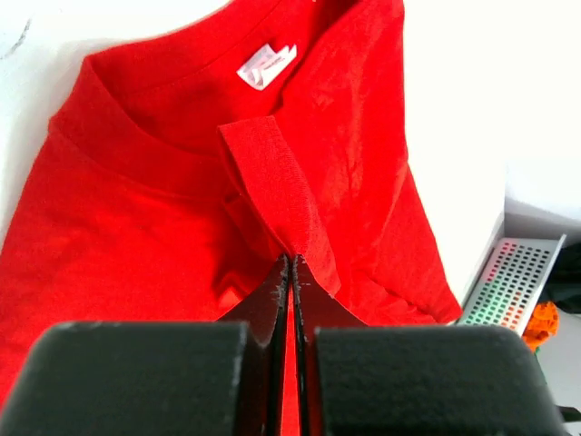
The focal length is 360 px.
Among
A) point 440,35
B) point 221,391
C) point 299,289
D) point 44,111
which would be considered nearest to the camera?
point 221,391

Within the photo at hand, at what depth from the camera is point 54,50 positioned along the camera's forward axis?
0.127 meters

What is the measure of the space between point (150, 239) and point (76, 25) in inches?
3.65

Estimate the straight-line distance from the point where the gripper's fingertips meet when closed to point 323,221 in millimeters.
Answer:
108

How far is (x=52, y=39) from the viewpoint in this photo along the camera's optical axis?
0.125 meters

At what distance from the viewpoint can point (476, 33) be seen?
367 mm

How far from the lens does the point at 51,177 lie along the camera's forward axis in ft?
0.436

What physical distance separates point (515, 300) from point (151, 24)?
0.701m

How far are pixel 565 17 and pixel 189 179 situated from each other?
0.440 metres

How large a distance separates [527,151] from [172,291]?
578 mm

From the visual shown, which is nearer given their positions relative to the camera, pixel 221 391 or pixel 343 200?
pixel 221 391

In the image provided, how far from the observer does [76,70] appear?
133 millimetres

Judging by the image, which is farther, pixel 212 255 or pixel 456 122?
pixel 456 122

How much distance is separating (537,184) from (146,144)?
649 millimetres

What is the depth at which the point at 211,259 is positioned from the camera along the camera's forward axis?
20.0cm

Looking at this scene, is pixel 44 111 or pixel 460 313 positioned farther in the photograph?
pixel 460 313

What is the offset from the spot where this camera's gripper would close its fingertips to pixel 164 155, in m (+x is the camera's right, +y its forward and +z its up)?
(-0.057, 0.011, 0.047)

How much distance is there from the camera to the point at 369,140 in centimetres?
24.6

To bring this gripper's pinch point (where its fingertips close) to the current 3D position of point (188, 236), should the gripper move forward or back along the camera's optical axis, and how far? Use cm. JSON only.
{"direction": "forward", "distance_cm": 3.8}

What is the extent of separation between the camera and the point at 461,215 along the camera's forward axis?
509 mm

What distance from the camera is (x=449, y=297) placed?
21.67 inches

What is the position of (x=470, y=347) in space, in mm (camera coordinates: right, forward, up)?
(16, 33, -12)

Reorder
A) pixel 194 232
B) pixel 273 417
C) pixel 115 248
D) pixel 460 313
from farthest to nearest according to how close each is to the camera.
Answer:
pixel 460 313 → pixel 194 232 → pixel 115 248 → pixel 273 417

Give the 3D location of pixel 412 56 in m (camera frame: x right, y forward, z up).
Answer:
(0.100, 0.295, 0.137)

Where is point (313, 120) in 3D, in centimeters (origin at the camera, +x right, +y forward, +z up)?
(1.2, 21.6, 6.1)

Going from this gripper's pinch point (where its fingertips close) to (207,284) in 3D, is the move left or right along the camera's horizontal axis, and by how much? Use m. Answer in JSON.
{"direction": "left", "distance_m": 0.048}

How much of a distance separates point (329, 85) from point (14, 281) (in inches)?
7.21
